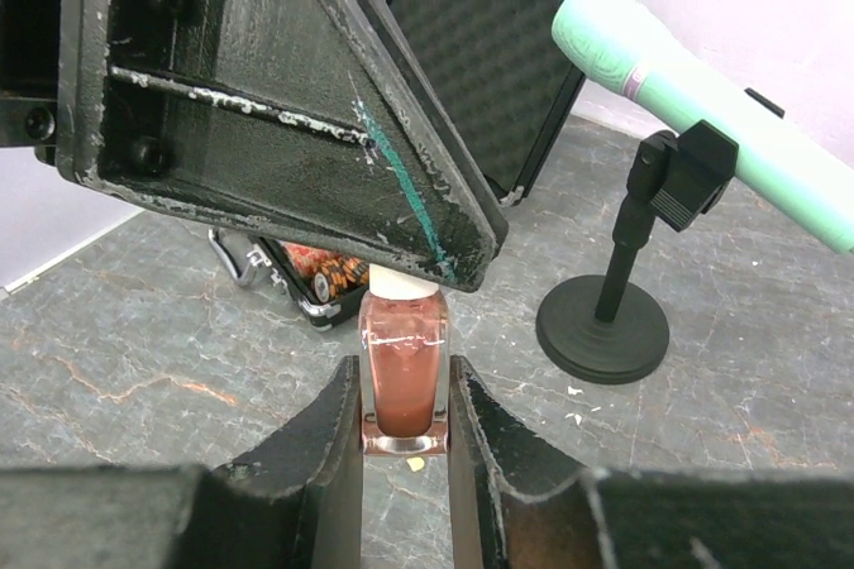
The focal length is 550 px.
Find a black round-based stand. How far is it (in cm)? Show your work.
Pixel: (609, 353)
Endpoints: (537, 330), (668, 330)
Apparent span = 668 - 537 = 131 px
Actual span ≈ 10.8 cm
Distance = focal length × actual span / apparent span = 550 × 10.8 / 131 = 45.3 cm
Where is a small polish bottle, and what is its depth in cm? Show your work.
Pixel: (404, 304)
Endpoints: (403, 273), (403, 453)
Apparent span = 453 - 273 = 180 px
Actual span ≈ 4.0 cm
Distance = focal length × actual span / apparent span = 550 × 4.0 / 180 = 12.2 cm
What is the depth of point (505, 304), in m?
0.502
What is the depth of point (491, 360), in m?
0.463
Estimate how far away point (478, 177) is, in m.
0.122
